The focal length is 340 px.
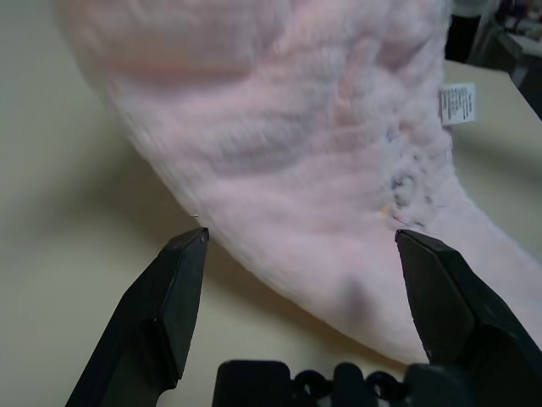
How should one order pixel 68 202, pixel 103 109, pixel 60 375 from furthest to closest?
pixel 103 109 → pixel 68 202 → pixel 60 375

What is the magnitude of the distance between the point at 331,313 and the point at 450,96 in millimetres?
445

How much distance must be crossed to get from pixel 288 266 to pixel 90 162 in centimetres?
17.4

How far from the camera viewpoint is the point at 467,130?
394 mm

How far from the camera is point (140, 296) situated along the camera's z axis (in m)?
0.080

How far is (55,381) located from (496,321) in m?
0.152

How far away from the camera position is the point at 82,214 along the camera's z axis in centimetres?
20.3

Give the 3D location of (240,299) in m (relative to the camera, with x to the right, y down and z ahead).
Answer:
(-0.016, 0.047, 0.170)

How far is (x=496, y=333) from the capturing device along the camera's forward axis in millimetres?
75

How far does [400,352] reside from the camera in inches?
6.16

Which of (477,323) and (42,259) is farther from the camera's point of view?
(42,259)

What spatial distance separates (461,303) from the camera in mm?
83

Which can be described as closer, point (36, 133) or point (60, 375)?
point (60, 375)

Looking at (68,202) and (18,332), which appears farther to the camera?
(68,202)

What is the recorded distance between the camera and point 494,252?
0.228 metres

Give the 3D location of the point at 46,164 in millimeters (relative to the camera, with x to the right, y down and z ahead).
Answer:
(-159, -30, 235)

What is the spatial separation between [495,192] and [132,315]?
317mm

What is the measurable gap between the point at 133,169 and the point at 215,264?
0.109 meters

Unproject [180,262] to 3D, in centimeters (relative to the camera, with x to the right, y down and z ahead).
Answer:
(-2.5, 1.5, 9.3)

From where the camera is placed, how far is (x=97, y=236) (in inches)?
7.51

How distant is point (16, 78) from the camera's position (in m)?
0.335

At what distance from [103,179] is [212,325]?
137mm

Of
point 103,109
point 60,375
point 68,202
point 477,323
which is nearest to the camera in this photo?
point 477,323
